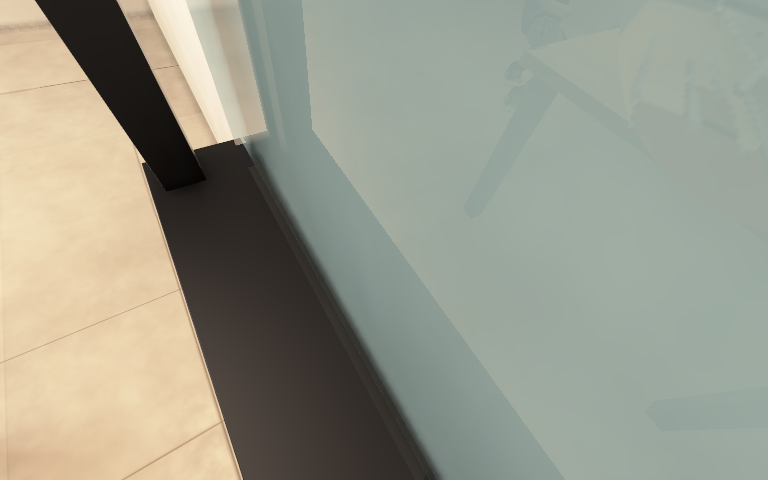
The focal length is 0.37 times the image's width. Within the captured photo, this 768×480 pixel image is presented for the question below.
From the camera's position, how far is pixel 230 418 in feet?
1.095

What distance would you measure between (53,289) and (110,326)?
0.270 m

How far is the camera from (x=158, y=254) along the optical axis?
121.2 centimetres

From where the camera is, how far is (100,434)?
0.892 m

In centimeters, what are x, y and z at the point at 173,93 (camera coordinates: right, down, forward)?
(-118.8, -82.7, 174.4)

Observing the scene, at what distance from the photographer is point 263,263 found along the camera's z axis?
1.434 feet

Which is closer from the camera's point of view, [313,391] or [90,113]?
[313,391]

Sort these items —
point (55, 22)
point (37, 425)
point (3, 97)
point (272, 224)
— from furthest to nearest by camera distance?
point (3, 97) → point (37, 425) → point (272, 224) → point (55, 22)

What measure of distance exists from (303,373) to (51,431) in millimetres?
1071

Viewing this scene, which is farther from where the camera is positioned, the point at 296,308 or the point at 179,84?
the point at 179,84

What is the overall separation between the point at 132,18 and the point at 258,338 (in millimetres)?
2852

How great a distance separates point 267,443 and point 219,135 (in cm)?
121.0

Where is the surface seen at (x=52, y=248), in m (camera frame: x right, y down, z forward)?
(-1.258, 0.032, 1.172)

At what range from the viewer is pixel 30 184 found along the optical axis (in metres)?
1.311

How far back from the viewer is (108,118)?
157.6 centimetres

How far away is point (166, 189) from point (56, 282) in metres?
1.070

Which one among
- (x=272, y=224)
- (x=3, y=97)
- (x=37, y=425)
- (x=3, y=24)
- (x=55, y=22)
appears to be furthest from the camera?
(x=3, y=24)

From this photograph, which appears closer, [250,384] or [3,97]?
[250,384]

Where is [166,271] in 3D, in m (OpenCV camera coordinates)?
(-0.830, 0.120, 1.179)

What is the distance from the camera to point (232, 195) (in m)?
0.495

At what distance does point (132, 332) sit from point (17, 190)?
0.885 metres

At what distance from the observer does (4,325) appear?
1012 millimetres

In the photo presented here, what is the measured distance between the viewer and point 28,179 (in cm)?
132.3
